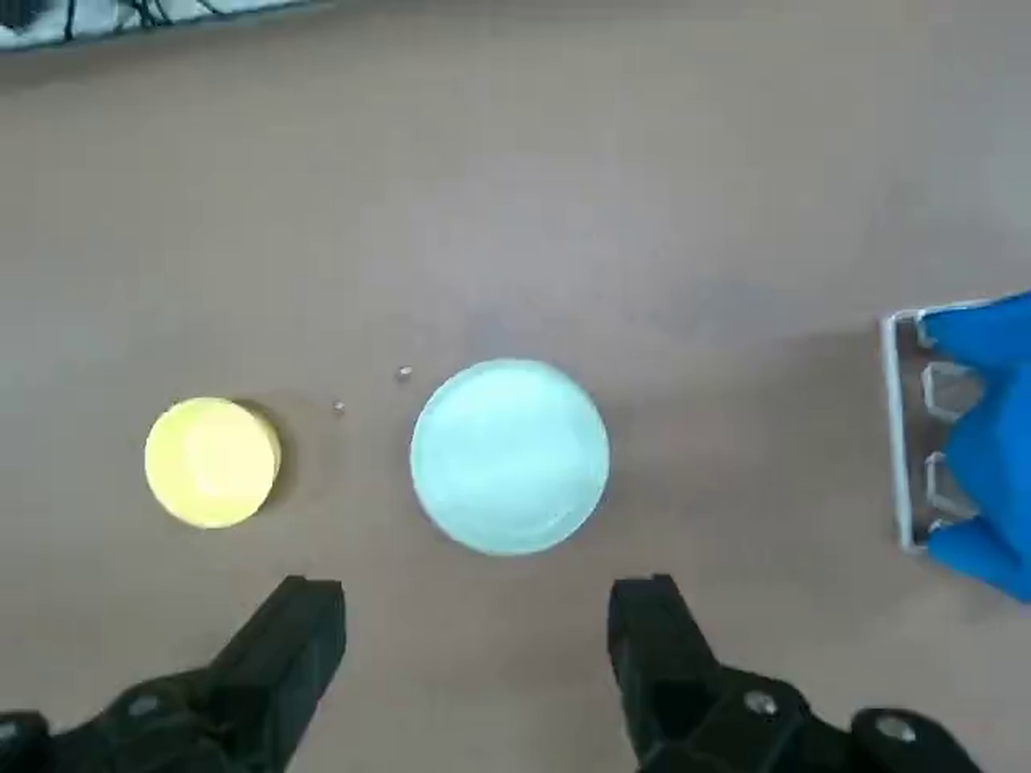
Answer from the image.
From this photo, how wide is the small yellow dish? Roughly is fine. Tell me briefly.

Best guess: 12 centimetres.

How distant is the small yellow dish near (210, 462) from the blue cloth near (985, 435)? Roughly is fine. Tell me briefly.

About 67 centimetres, straight-line.

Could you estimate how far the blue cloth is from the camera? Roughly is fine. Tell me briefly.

I'd estimate 47 centimetres.

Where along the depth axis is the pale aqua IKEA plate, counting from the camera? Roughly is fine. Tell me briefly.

60 centimetres or so.

